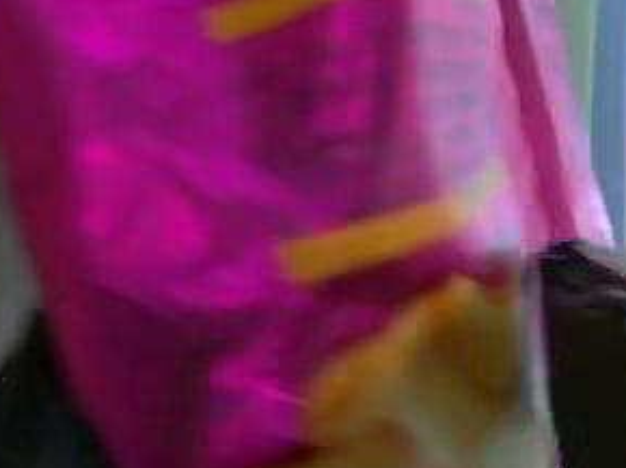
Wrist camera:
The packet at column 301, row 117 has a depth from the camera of 8 centimeters.
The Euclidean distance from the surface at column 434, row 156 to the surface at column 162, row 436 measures 4 centimeters.
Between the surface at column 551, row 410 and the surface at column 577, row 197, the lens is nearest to the surface at column 551, row 410.
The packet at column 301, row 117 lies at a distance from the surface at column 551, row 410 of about 4 centimeters.
